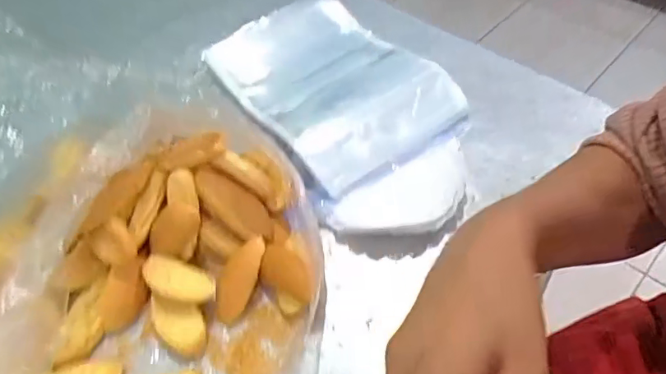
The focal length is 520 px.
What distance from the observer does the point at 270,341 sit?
456 mm

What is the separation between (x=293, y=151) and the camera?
547 millimetres

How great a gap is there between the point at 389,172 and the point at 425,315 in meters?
0.303

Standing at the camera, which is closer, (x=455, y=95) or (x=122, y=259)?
(x=122, y=259)

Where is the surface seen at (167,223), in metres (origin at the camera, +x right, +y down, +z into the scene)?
(-0.154, 0.034, 0.495)

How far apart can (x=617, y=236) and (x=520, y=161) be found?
21.3 cm

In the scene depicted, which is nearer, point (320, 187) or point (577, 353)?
point (577, 353)

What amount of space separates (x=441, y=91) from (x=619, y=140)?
0.257 meters

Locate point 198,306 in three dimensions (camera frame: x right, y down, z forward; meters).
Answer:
(-0.118, 0.105, 0.469)

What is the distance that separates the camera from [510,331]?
0.750 ft

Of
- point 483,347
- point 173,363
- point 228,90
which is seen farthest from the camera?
point 228,90

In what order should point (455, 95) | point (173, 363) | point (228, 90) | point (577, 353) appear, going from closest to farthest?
1. point (577, 353)
2. point (173, 363)
3. point (455, 95)
4. point (228, 90)

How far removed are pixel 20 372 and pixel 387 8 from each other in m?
0.582

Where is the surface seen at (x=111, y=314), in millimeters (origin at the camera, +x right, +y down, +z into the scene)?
(-197, 114, 480)

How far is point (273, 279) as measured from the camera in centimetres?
47.2

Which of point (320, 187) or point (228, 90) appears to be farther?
point (228, 90)

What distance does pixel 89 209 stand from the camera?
481mm

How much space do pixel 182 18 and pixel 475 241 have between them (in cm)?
137.0

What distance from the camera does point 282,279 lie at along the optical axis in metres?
0.471

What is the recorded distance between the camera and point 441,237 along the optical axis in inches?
19.56

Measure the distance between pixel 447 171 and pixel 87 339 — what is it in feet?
1.242

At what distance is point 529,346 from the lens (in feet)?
0.746

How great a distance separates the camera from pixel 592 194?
31.6 cm
